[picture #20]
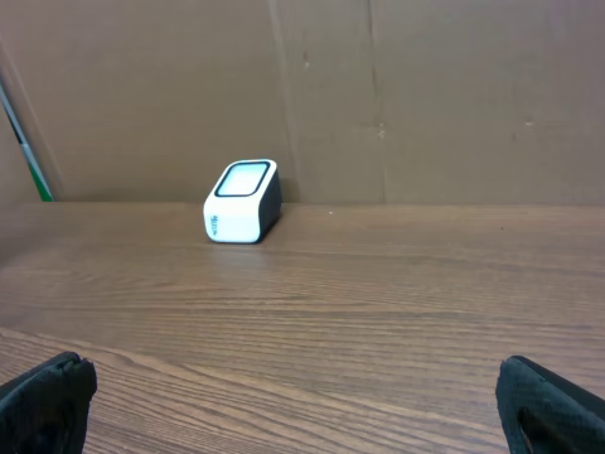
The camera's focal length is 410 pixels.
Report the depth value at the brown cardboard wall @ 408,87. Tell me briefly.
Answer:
Close to 55.7 cm.
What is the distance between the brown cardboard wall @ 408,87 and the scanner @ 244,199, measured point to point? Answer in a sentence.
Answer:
It's about 27.5 cm.
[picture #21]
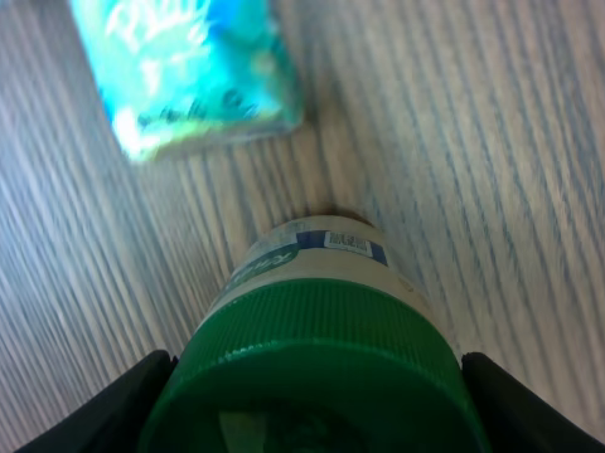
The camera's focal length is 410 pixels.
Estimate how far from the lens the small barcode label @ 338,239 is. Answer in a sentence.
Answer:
It's roughly 11.1 cm from the lens.
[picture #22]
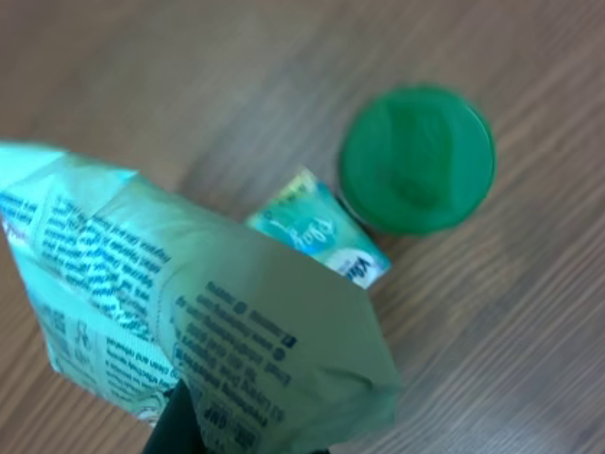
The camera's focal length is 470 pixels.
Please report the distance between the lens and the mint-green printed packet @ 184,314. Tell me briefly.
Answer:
7.6 cm or so.
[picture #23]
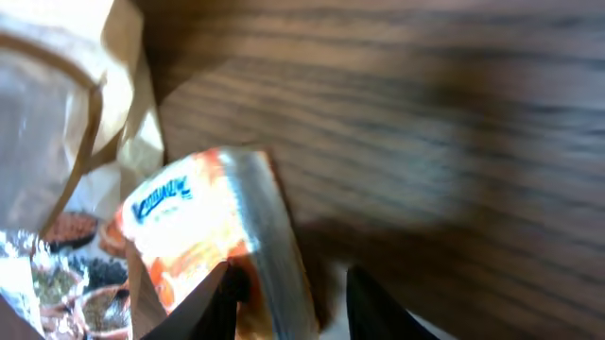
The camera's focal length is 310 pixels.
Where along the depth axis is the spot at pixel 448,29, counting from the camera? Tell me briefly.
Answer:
Close to 8.2 cm.
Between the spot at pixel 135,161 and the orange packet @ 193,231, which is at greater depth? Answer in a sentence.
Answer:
The spot at pixel 135,161 lies farther out.
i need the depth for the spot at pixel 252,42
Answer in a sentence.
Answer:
Its depth is about 11.2 cm.
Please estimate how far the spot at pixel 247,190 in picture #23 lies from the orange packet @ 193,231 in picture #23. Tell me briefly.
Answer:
Approximately 2.1 cm.
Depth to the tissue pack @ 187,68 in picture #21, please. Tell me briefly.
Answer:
10.6 cm or so.
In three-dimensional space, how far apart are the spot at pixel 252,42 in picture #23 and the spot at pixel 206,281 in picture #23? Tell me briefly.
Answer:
Roughly 8.3 cm in a straight line.
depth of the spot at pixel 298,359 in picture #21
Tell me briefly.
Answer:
6.4 cm.
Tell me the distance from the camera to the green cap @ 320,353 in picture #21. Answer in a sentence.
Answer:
Its depth is about 6.3 cm.
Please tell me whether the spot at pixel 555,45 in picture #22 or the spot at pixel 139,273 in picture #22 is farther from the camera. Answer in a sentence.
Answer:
The spot at pixel 555,45 in picture #22 is further away.
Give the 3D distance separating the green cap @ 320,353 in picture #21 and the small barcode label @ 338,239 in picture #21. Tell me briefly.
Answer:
Around 5.1 cm, point to point.
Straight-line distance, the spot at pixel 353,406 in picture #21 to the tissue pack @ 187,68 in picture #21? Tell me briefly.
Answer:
Best guess: 8.9 cm.
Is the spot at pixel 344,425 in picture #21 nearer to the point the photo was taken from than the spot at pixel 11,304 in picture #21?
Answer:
yes
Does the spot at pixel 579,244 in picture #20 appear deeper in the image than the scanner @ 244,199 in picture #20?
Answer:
no
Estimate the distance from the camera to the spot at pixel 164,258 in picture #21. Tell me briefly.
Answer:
15.1 cm or so.
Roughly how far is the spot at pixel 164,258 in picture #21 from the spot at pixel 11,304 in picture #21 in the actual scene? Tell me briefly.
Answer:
Straight line: 5.8 cm.
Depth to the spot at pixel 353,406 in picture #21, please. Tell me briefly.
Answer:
Maybe 6.5 cm.
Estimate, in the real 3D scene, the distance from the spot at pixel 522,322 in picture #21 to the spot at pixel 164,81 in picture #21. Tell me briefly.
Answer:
Estimated: 15.6 cm.
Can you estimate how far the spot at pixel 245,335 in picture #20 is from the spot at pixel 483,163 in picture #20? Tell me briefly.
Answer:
Straight line: 39.7 cm.
